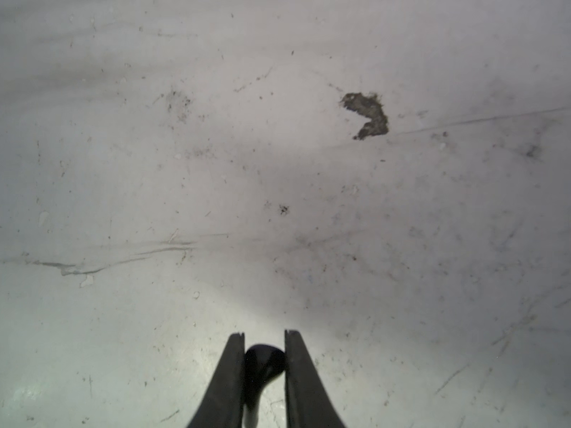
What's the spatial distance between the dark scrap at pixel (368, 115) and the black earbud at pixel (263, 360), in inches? 5.3 inches
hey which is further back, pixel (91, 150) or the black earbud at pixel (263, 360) Pixel (91, 150)
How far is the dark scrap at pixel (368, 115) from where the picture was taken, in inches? 5.9 inches
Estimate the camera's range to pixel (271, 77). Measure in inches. 6.0 inches
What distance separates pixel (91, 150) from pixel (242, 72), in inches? 4.6 inches
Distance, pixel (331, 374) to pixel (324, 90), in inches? 6.1 inches
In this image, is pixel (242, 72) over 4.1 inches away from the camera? Yes
